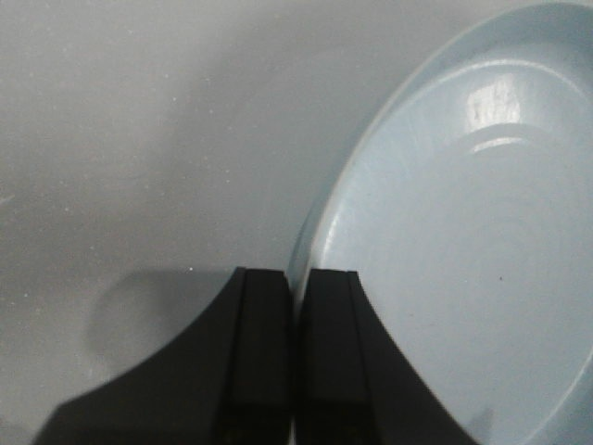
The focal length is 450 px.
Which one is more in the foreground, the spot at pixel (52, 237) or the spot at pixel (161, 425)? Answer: Should be the spot at pixel (161, 425).
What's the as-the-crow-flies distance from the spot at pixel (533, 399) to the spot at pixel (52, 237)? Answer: Best guess: 7.3 inches.
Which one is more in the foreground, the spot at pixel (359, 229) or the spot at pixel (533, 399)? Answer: I'd say the spot at pixel (359, 229).
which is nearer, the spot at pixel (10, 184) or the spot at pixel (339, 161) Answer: The spot at pixel (10, 184) is nearer the lens.
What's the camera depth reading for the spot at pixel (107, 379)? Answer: About 5.5 inches.
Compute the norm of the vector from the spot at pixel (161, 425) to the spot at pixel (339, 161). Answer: Estimated: 4.6 inches.
